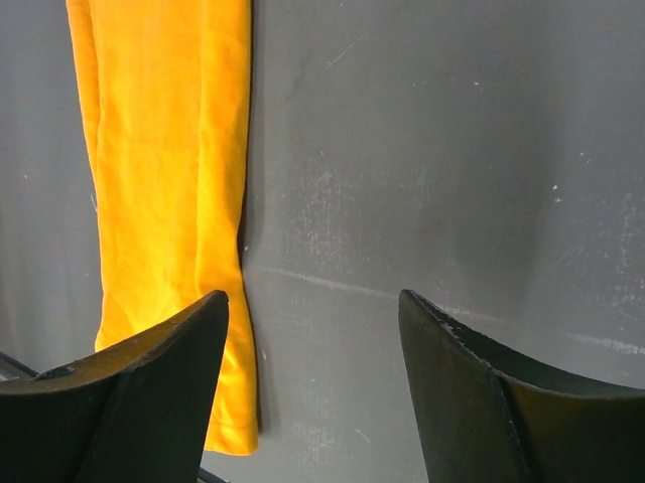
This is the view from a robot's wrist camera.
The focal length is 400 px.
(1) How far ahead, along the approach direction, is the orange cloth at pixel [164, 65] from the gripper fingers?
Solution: 16.0 cm.
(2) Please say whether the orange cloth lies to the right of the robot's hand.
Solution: No.
